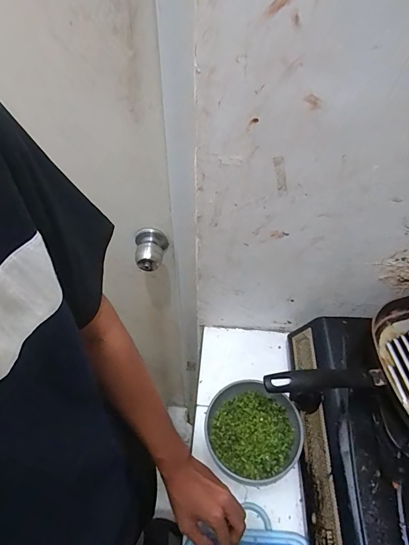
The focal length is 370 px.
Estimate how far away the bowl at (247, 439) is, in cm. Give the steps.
Opposite edges: (253, 380), (253, 486)
Real size ≈ 18.4 cm
Apparent size = 486 − 380 = 106 px
Depth = focal length × real size / apparent size = 370 × 18.4 / 106 = 64.2 cm
